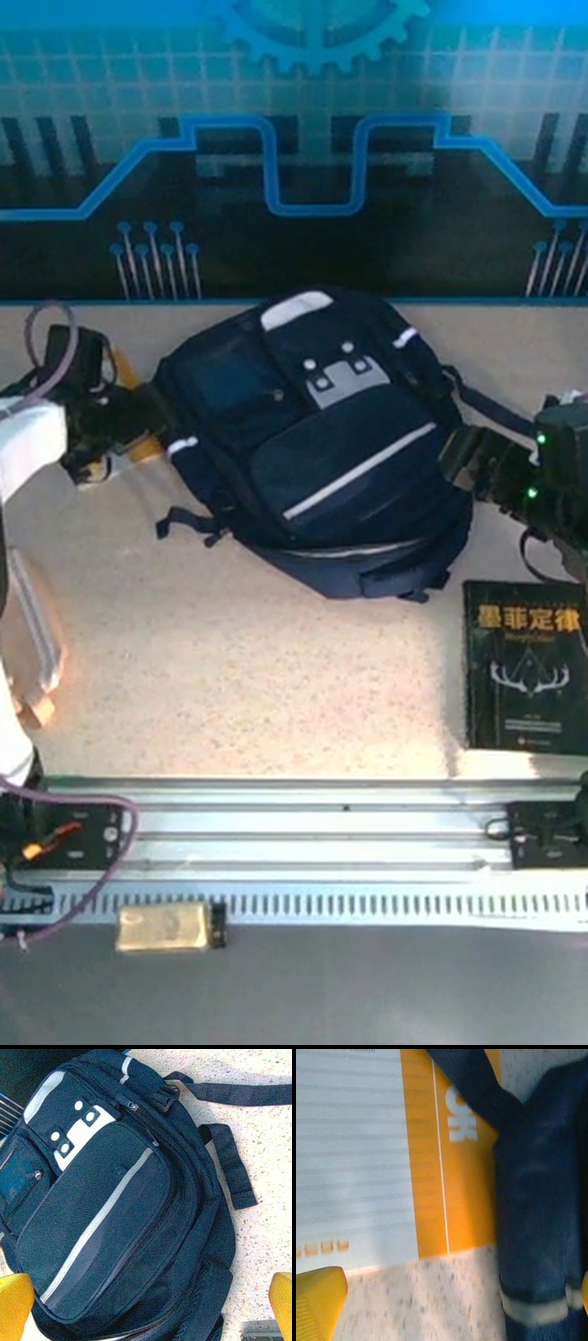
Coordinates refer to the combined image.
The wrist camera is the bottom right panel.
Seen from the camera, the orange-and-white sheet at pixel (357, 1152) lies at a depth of 126 mm.
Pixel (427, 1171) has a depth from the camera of 135 mm.
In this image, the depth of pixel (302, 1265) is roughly 122 mm.
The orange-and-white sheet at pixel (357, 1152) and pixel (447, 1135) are 50 mm apart.
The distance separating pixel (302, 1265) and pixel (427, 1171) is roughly 79 mm.
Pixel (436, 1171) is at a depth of 137 mm.
